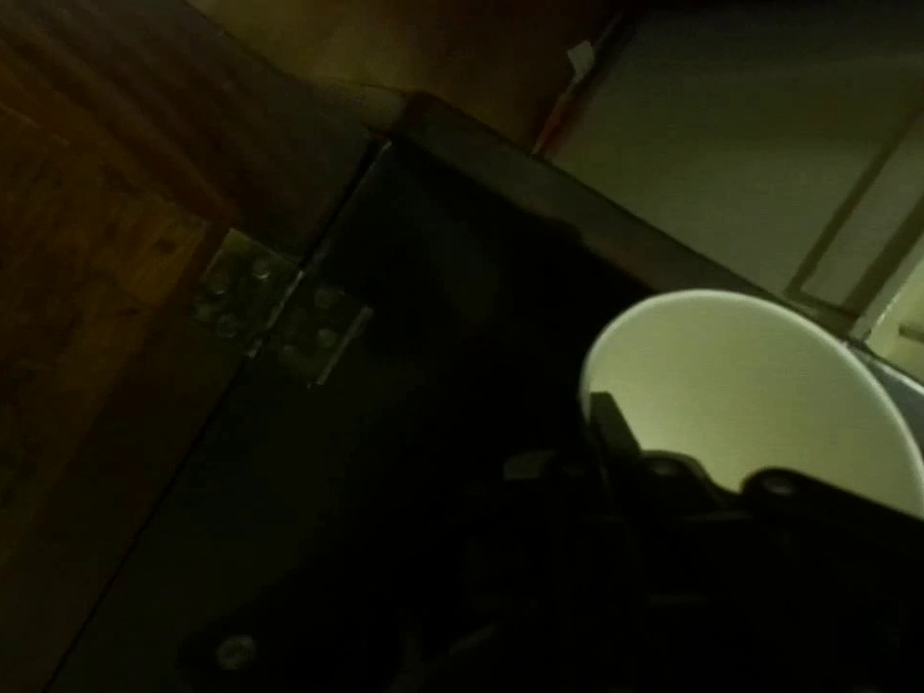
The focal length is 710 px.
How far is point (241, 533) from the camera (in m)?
0.323
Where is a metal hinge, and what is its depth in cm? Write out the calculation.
Pixel: (283, 316)
Endpoints: (204, 272), (343, 350)
Span in pixels = √((343 − 204)² + (350 − 272)²) = 159 px
Actual span ≈ 6.7 cm
Distance = focal length × actual span ÷ span in pixels = 710 × 6.7 ÷ 159 = 29.9 cm
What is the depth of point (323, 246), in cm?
29.1
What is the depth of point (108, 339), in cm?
27.0
